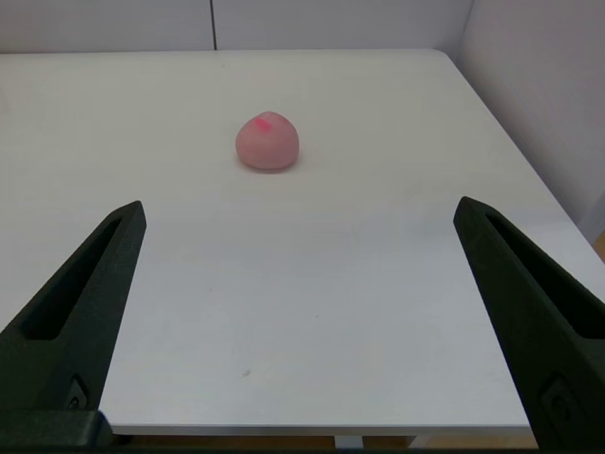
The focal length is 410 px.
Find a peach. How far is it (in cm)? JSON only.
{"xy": [266, 141], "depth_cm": 39.5}
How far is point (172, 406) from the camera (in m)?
0.254
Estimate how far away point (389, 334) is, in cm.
28.5
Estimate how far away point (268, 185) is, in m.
0.410
